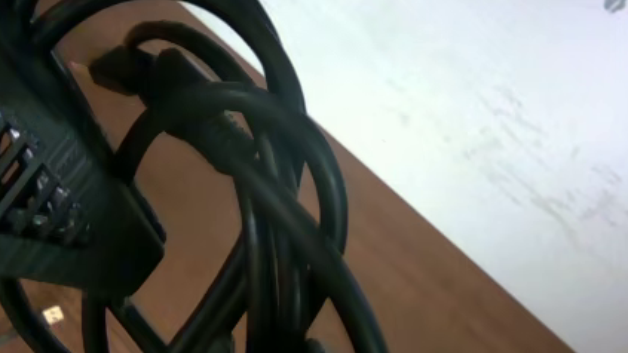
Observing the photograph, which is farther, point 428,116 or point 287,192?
point 428,116

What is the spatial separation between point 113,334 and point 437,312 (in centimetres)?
37.6

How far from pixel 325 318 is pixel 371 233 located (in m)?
0.145

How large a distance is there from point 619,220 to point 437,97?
0.240 meters

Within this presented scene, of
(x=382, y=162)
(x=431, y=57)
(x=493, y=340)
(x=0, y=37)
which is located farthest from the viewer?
(x=382, y=162)

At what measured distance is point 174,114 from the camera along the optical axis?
99 millimetres

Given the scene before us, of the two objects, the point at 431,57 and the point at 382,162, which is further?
the point at 382,162

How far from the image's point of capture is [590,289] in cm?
61.1

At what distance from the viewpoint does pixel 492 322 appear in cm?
62.6

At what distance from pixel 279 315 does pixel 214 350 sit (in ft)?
0.050

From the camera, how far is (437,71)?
0.576m

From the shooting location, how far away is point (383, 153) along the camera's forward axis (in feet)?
2.188

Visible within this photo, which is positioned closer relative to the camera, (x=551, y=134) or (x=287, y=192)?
(x=287, y=192)

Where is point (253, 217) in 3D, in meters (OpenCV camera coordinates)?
(-0.012, 0.008, 0.092)

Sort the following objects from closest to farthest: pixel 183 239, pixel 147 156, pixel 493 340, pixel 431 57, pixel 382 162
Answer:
pixel 183 239 < pixel 147 156 < pixel 431 57 < pixel 493 340 < pixel 382 162

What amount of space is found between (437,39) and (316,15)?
156 mm

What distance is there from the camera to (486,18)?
1.718ft

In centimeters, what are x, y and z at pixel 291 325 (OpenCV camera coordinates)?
(-0.4, 2.9, 9.3)

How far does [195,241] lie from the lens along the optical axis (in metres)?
0.496

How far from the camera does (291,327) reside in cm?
9.3

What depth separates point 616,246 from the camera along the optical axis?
0.570 meters

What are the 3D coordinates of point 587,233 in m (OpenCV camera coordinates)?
(0.313, 0.066, 0.579)

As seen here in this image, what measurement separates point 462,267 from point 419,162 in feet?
0.506
